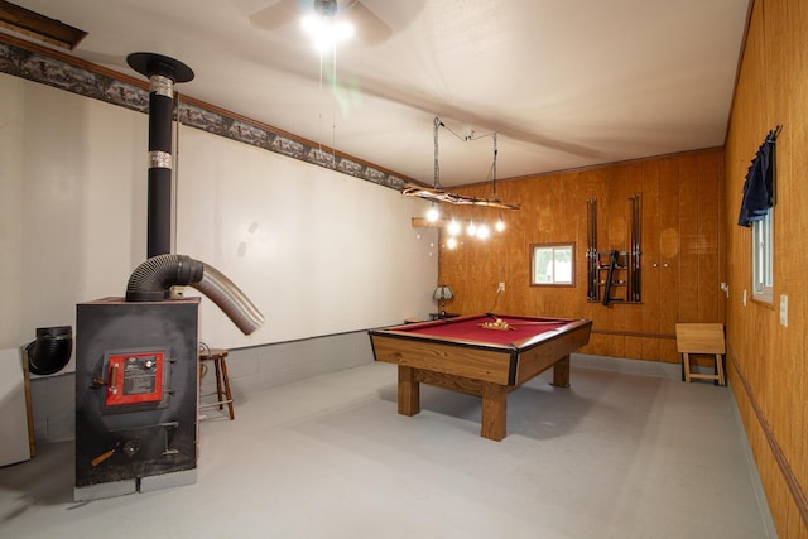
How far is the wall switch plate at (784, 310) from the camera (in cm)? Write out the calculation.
Endpoints: (784, 294), (784, 327)
Physical size ≈ 15.3 cm
Apparent size = 327 − 294 = 33 px
Focal length ≈ 380 px
Distance = focal length × physical size / apparent size = 380 × 15.3 / 33 = 176.2 cm
